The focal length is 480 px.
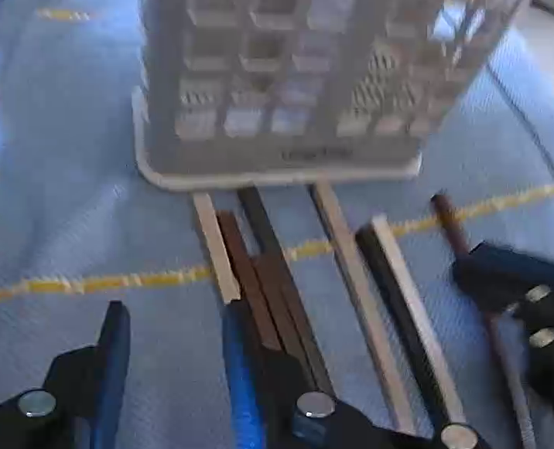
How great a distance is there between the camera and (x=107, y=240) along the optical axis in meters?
0.165

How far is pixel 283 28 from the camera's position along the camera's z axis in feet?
0.430

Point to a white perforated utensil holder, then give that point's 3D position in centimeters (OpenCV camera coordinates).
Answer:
(309,9), at (1.2, -6.1, 12.7)

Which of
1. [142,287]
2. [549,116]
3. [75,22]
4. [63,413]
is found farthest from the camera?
[549,116]

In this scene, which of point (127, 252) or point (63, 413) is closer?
point (63, 413)

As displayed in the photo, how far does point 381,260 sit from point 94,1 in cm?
19.6

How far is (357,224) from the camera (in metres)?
0.201

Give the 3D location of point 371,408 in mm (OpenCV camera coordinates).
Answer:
(37, 66, 161)

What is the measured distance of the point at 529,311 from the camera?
151 mm

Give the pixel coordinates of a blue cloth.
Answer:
(54, 179)

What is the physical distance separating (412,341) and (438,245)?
0.050m

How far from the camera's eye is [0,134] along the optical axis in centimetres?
17.1

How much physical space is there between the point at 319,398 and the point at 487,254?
0.137m

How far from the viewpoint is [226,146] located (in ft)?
0.575

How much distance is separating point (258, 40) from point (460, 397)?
15.1 cm

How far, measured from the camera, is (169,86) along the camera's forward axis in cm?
14.3

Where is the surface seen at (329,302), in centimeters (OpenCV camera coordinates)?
(2.0, 2.9, 17.9)

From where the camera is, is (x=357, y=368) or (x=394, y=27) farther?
(x=357, y=368)

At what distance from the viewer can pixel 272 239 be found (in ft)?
0.603
